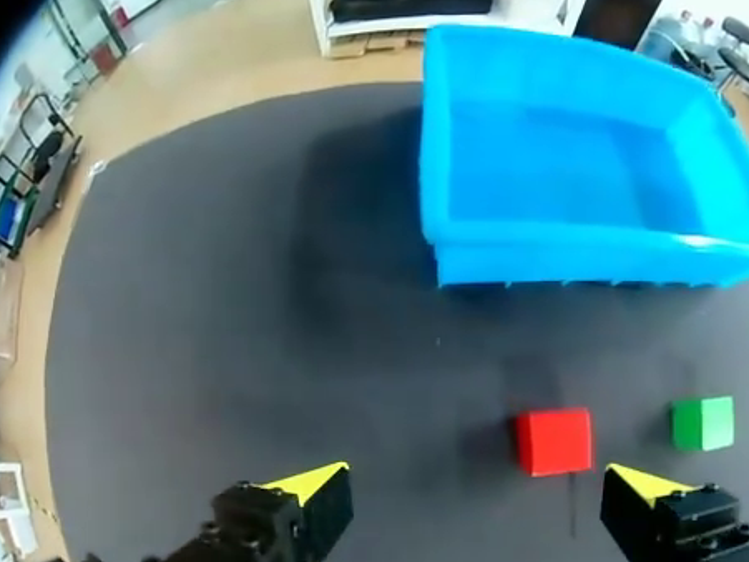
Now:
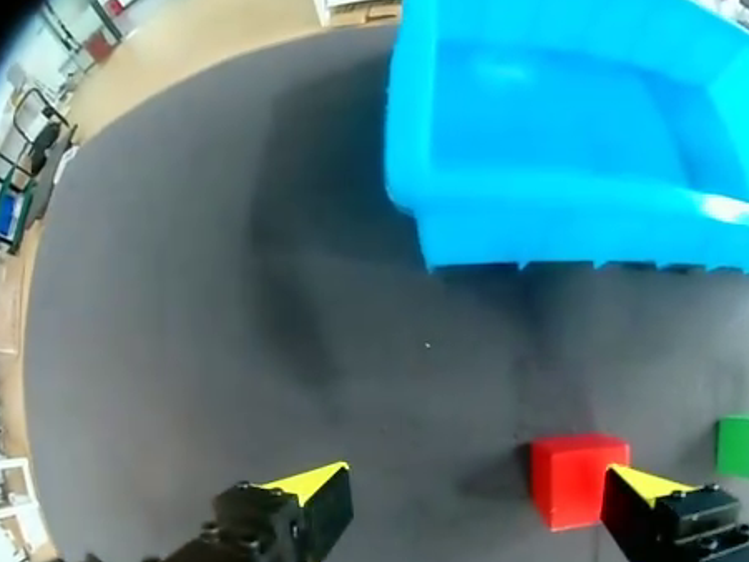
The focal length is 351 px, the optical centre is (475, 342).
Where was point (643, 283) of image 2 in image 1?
[604, 296]
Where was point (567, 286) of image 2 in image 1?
[542, 300]
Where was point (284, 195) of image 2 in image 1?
[323, 225]
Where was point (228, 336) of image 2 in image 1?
[275, 334]
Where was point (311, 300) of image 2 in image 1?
[348, 307]
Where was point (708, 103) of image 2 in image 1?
[669, 144]
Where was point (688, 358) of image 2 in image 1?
[642, 355]
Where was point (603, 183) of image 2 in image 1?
[559, 227]
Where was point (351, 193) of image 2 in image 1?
[378, 227]
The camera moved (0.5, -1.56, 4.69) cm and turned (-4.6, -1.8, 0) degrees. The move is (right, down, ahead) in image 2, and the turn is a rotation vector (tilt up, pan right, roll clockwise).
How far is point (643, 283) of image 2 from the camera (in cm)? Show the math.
Match in image 1: (604, 296)
Lens distortion: too large to triangulate
Depth ≈ 14.8 cm
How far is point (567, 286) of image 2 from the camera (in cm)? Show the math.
Match in image 1: (542, 300)
Lens distortion: small
Without the rotation = (542, 300) rotated by (4.6, 1.8, 0) degrees = (554, 271)
Shift in y = 271 - 286 = -15 px
Pixels from centre = 271 - 342 = -71 px
Depth = (focal length · move down - pixels from centre · move ahead) / shift = (351 · (-1.56) - (-71) · 4.69) / (-15) = (-547.56 - (-332.99)) / (-15) = -214.57 / (-15) = 14.3 cm
